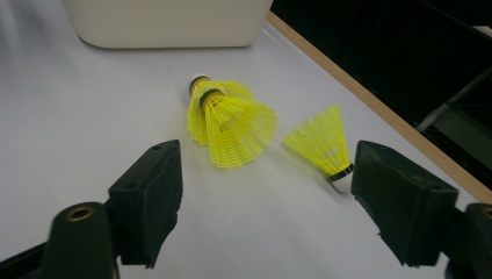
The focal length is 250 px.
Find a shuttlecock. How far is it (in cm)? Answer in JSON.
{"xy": [232, 130], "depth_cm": 24.0}
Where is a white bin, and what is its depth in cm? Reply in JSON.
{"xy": [113, 23], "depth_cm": 25.4}
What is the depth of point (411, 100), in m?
1.445
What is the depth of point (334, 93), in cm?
37.9
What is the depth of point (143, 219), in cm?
6.6
